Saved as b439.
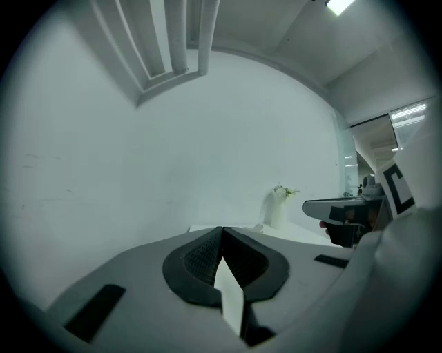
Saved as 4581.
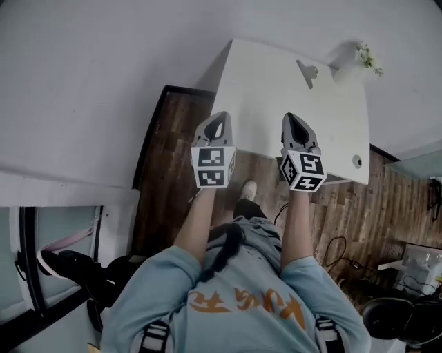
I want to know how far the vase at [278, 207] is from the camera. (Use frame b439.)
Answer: 26.2 inches
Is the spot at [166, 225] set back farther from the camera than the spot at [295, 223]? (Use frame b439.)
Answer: no
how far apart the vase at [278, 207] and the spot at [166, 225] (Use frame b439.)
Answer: 30.8 inches
